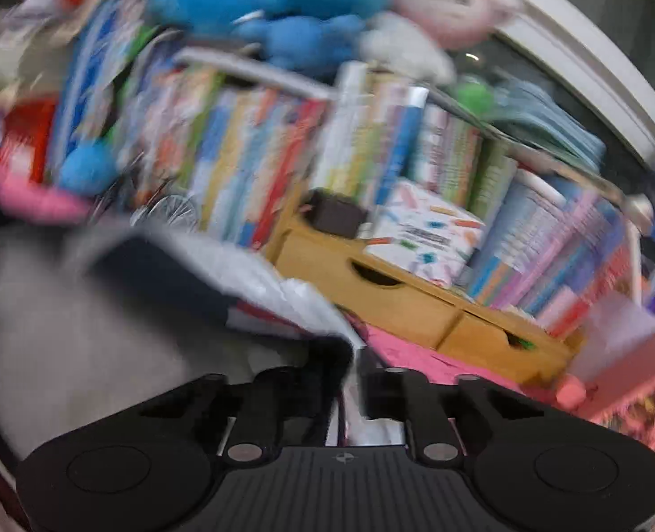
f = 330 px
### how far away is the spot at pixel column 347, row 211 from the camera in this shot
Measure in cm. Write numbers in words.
Thirty-eight centimetres.

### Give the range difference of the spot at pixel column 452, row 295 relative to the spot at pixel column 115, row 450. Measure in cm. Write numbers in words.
Thirty-five centimetres.

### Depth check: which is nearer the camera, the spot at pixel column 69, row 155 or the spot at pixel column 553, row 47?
The spot at pixel column 69, row 155.

